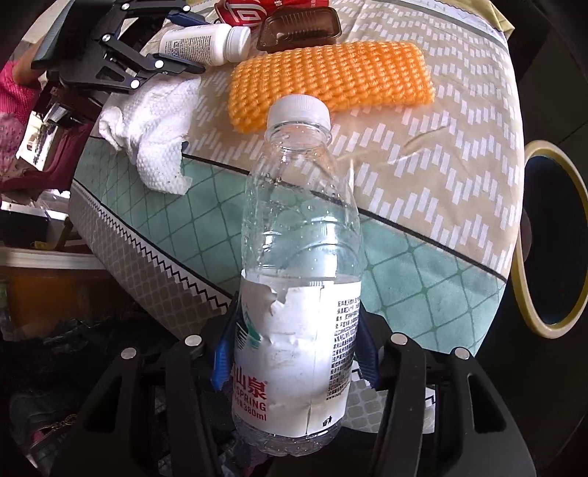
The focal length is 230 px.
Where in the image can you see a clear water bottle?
[300,257]

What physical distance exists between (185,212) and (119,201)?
115 millimetres

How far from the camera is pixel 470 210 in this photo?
11.1 cm

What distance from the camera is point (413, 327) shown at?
116 mm

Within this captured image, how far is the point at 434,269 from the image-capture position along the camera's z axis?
0.115 m

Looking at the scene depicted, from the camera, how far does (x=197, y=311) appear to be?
0.510 feet

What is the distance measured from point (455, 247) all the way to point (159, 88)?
26.8 cm

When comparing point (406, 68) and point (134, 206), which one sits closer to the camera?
point (406, 68)

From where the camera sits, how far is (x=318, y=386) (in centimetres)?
7.5

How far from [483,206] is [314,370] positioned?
0.141 m

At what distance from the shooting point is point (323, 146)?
0.316 feet

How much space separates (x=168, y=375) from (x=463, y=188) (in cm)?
17.8

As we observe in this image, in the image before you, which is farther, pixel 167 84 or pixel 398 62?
pixel 167 84

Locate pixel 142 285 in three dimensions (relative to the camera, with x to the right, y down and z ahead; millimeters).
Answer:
(-138, 40, 174)

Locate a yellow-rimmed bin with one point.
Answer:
[551, 242]

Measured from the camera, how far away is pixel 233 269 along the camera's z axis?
5.88 inches

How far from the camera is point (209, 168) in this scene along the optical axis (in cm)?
16.2

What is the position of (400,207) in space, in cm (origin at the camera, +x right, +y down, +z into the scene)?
(6.5, -2.1, 12.4)

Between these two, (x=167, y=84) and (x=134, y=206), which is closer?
(x=167, y=84)
